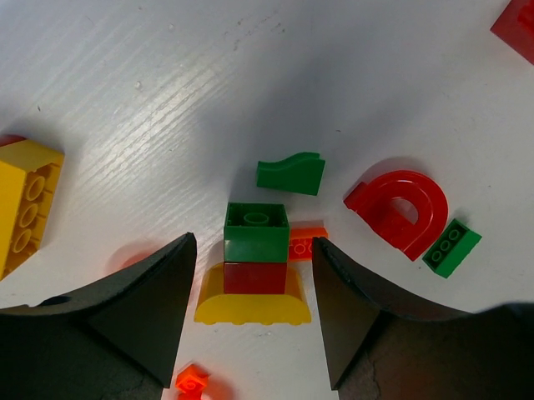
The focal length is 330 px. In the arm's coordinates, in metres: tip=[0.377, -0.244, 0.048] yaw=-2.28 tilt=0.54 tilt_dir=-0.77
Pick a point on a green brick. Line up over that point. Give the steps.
Green brick: at (256, 228)
Where the gripper would land: (253, 235)
Offset right in the picture ≈ 0.001 m
Offset up in the picture ≈ 0.003 m
Picture right, in the arm's axes = (cos(yaw), sin(yaw)) = (cos(-2.28), sin(-2.28)) = (-0.651, -0.759)
Picture up, in the arm's axes = (-sin(yaw), cos(yaw)) = (0.759, -0.651)
Move = offset right × picture right + offset up × picture up = 0.001 × (-0.651, -0.759) + 0.003 × (0.759, -0.651) = (0.002, -0.003) m
Goal = tip + move = (0.377, -0.244) + (0.002, -0.003) = (0.379, -0.247) m
Distance to move = √(0.002² + (-0.003)²) = 0.004 m
Lined up before moving (within 0.02 m)? 0.004 < 0.02, so yes
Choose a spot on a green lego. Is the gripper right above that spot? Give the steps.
Green lego: at (455, 243)
Where the gripper would land: (253, 235)
Offset right in the picture ≈ 0.118 m
Offset up in the picture ≈ -0.019 m
Picture right, in the arm's axes = (cos(yaw), sin(yaw)) = (cos(-2.28), sin(-2.28)) = (-0.651, -0.759)
Picture up, in the arm's axes = (-sin(yaw), cos(yaw)) = (0.759, -0.651)
Move = offset right × picture right + offset up × picture up = 0.118 × (-0.651, -0.759) + (-0.019) × (0.759, -0.651) = (-0.091, -0.077) m
Goal = tip + move = (0.377, -0.244) + (-0.091, -0.077) = (0.286, -0.321) m
Distance to move = √((-0.091)² + (-0.077)²) = 0.119 m
Lined up (within 0.02 m)? 0.119 ≥ 0.02, so no
